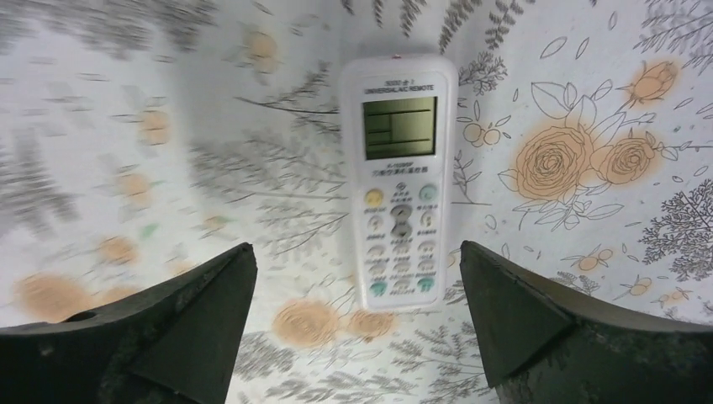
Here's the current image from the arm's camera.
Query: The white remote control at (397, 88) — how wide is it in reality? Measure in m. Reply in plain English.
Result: My estimate is 0.047 m.
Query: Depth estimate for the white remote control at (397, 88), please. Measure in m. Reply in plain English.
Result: Estimated at 0.148 m.
